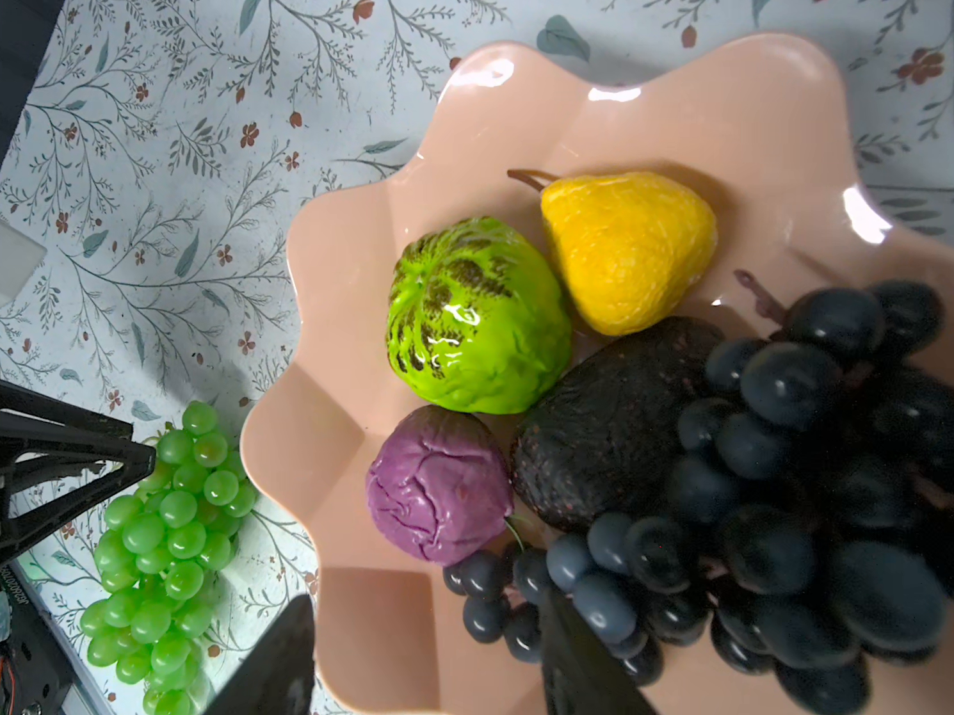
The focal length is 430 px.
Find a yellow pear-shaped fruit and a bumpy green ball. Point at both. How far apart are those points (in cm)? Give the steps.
Yellow pear-shaped fruit: at (634, 228), depth ≈ 13.8 cm
Bumpy green ball: at (480, 326), depth ≈ 13.9 cm
Difference across the image ≈ 5.7 cm
Depth difference = 13.9 - 13.8 = 0.1 cm
Distance = sqrt(difference across the image^2 + depth difference^2) = sqrt(5.7^2 + 0.1^2) = 5.7 cm
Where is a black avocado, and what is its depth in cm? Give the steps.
Position in the image: (595, 446)
Edges: (561, 528), (649, 328)
Apparent size = sqrt((649 - 561)^2 + (528 - 328)^2) = 219 px
Physical size ≈ 7.4 cm
Distance from the camera = focal length * physical size / apparent size = 430 * 7.4 / 219 = 14.5 cm
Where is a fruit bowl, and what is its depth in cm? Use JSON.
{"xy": [736, 123], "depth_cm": 14.1}
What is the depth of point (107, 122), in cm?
35.6
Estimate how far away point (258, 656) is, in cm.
7.4
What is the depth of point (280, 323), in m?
0.274
